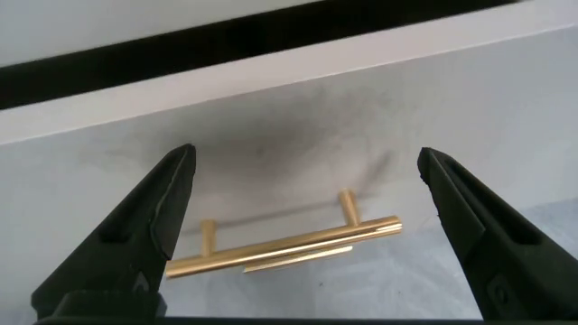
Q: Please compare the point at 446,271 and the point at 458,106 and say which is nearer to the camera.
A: The point at 458,106.
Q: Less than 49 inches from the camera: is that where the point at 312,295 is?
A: Yes.
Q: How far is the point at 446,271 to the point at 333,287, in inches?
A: 8.5 inches.
